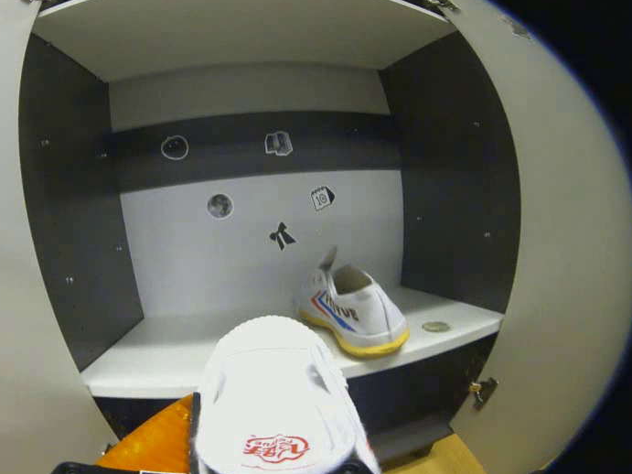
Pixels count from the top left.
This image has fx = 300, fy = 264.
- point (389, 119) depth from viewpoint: 50.0 cm
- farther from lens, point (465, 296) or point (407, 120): point (407, 120)
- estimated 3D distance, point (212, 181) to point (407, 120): 35.1 cm
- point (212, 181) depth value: 42.1 cm
